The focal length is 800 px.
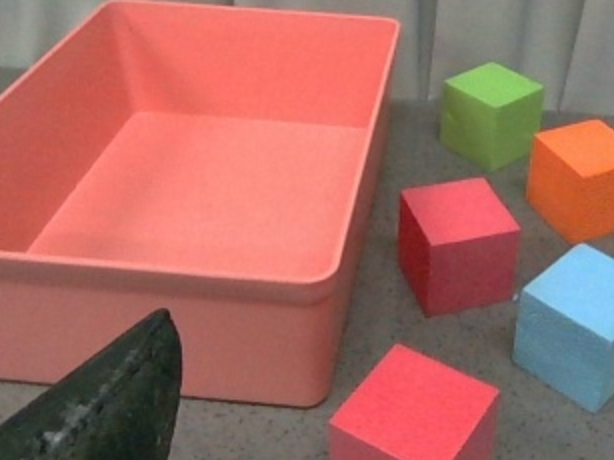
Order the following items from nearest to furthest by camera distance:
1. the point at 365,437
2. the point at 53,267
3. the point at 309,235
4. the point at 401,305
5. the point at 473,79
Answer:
1. the point at 365,437
2. the point at 53,267
3. the point at 401,305
4. the point at 309,235
5. the point at 473,79

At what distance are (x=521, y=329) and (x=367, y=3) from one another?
36.6 cm

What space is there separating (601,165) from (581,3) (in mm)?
209

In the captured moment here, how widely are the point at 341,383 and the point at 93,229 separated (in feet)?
0.744

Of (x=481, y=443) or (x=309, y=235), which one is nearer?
(x=481, y=443)

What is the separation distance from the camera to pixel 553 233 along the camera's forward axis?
56.8 centimetres

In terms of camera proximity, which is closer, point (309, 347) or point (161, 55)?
point (309, 347)

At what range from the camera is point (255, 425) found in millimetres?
439

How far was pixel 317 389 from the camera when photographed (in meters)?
0.435

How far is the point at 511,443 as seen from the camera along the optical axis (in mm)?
418

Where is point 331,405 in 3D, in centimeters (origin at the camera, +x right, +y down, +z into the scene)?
(1.4, 9.6, 44.7)

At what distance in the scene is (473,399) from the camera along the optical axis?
1.204ft

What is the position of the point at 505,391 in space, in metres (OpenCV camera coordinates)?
(0.113, 0.092, 0.447)

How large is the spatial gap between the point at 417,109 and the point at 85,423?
0.670 metres

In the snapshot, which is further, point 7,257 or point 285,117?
point 285,117

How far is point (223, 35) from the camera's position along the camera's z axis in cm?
66.6

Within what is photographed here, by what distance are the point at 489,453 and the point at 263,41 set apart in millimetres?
399

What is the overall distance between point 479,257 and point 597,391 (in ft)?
0.349

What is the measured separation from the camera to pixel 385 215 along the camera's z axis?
0.591 metres

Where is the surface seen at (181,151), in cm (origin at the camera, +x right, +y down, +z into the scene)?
(-9.9, -6.4, 66.8)

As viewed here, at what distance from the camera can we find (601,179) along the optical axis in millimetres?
522

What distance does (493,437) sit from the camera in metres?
0.387

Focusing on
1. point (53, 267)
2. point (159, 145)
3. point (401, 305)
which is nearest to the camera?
point (53, 267)
